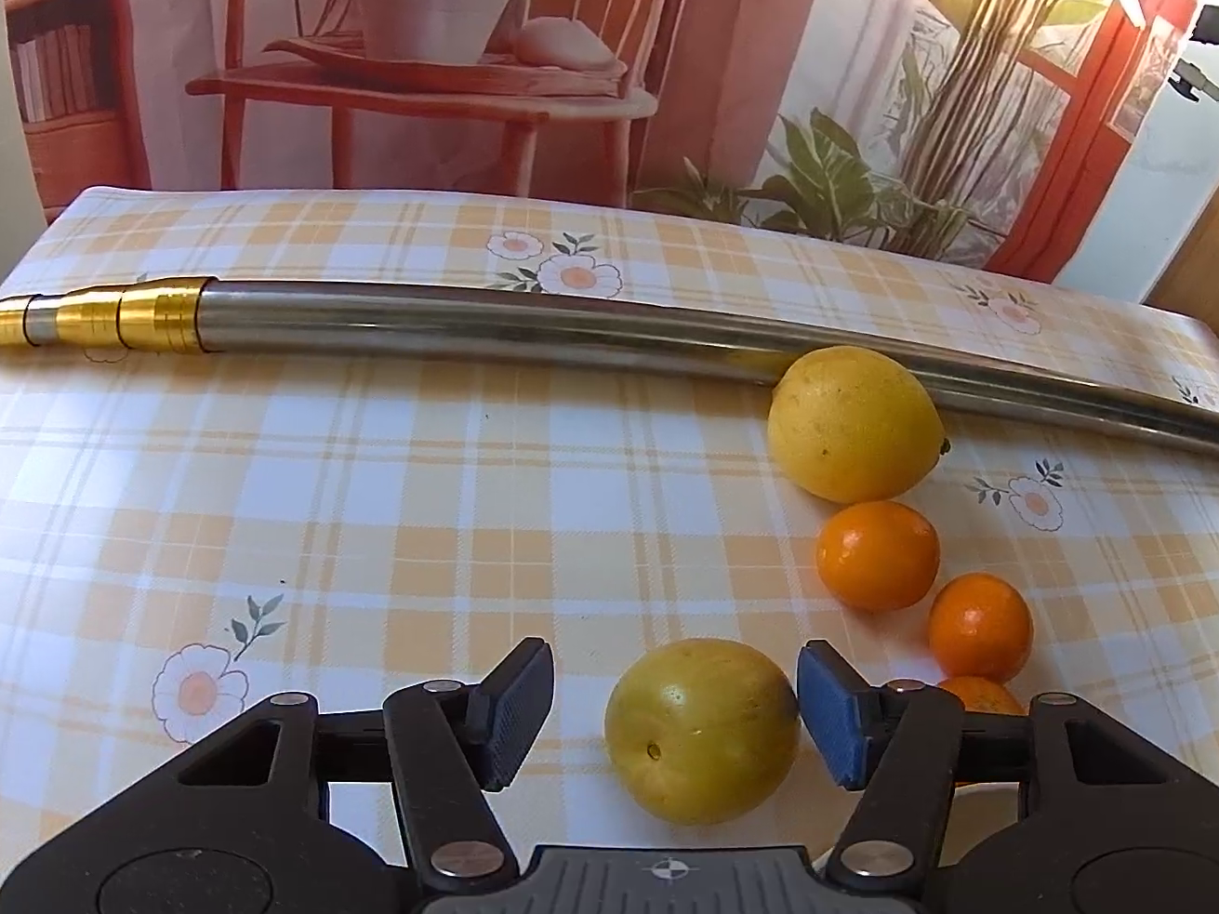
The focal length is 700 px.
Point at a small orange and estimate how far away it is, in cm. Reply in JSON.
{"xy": [878, 555], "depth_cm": 20.6}
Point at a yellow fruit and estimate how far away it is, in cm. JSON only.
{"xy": [852, 425], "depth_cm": 21.6}
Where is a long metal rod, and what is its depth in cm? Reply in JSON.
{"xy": [160, 315], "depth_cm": 20.7}
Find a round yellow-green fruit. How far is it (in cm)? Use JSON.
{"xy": [702, 719], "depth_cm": 13.8}
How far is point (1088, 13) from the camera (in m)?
0.456
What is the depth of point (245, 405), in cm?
21.6
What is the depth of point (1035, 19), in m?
0.471
